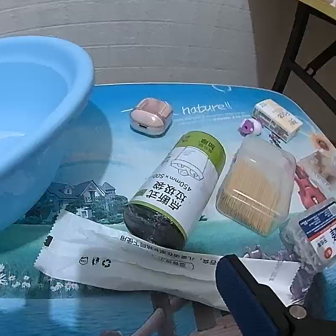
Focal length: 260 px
**From the camera's viewpoint, is the flat white packet at 150,263 closer in than the spot at 238,247?
A. Yes
B. No**
A. Yes

**camera to the spot at 274,303 distance pls
A. 7.3cm
B. 3.8cm**
A. 7.3cm

**Range to the spot at 34,311?
A. 13.5cm
B. 21.0cm**
A. 13.5cm

**how far away is the spot at 66,223 from the camera in this shot
A. 9.0cm
B. 17.6cm
C. 34.2cm
D. 4.6cm**
B. 17.6cm

**Which is nearer in depth, the spot at 51,80 or the spot at 327,197?
A. the spot at 327,197
B. the spot at 51,80**
B. the spot at 51,80

**Estimate, in the real 3D scene, the distance from the spot at 199,202 to the flat white packet at 150,263.
A. 5.4cm
B. 2.8cm**
A. 5.4cm

**I want to know how far the spot at 274,303 is from the spot at 238,247.
A. 2.9cm
B. 13.0cm
C. 27.8cm
D. 6.1cm**
B. 13.0cm

**Distance of the spot at 199,202 from the lens?
A. 17.9cm
B. 9.7cm**
A. 17.9cm

